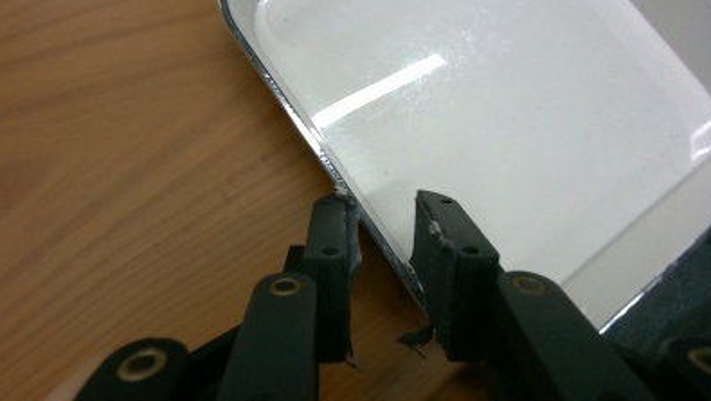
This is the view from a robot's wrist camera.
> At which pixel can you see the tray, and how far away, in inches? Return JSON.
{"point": [483, 124], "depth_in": 5}
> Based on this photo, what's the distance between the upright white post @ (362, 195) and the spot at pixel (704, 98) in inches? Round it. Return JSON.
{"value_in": null}
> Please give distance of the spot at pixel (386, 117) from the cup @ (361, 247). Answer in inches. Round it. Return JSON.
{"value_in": null}
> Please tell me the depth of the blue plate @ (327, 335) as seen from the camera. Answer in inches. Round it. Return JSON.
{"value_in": null}
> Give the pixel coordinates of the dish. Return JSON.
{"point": [510, 117]}
